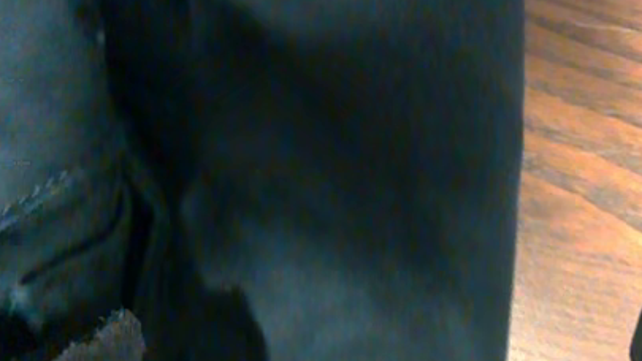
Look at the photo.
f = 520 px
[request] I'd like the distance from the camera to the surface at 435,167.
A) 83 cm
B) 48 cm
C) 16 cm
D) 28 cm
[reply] C
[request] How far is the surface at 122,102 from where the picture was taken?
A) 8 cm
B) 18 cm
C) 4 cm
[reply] B
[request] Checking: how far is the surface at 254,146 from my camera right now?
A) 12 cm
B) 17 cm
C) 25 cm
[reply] B
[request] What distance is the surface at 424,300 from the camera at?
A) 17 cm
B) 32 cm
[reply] A
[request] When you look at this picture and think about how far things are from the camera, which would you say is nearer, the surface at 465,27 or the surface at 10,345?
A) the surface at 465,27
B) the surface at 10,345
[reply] A
